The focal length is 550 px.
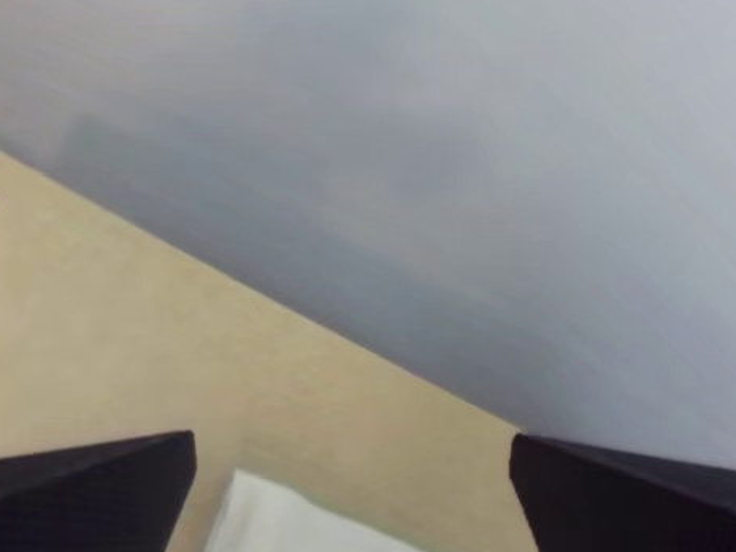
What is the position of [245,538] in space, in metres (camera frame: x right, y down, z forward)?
(-0.045, 0.096, 0.181)

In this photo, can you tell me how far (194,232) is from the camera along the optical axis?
421 mm

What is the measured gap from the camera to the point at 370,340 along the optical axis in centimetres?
44.7

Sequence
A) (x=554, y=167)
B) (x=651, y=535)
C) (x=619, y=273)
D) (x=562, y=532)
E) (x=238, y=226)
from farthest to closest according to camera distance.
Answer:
(x=238, y=226), (x=619, y=273), (x=554, y=167), (x=562, y=532), (x=651, y=535)

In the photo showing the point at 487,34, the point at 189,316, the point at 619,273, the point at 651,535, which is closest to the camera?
the point at 651,535

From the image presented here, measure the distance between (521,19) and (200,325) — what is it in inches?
8.15

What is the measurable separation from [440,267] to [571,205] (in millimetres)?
103

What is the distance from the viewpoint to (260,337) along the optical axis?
0.757 feet

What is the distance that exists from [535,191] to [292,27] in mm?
166

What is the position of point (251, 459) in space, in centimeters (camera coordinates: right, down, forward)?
(-4.5, 7.0, 19.9)

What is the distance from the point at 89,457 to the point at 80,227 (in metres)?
0.187

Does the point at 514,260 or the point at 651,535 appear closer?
the point at 651,535

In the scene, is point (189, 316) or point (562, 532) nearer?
point (562, 532)

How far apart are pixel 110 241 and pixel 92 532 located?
0.617ft

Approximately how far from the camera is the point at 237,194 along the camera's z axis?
379 millimetres

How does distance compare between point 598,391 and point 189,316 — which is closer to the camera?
point 189,316

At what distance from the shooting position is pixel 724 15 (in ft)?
0.648

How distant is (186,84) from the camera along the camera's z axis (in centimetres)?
32.6

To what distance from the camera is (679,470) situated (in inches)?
2.55

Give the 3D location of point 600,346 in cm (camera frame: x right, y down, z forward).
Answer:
(17.1, 5.0, 37.4)

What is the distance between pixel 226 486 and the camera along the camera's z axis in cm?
18.9

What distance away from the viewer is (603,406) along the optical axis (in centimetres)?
41.7

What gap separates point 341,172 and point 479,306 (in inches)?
5.39
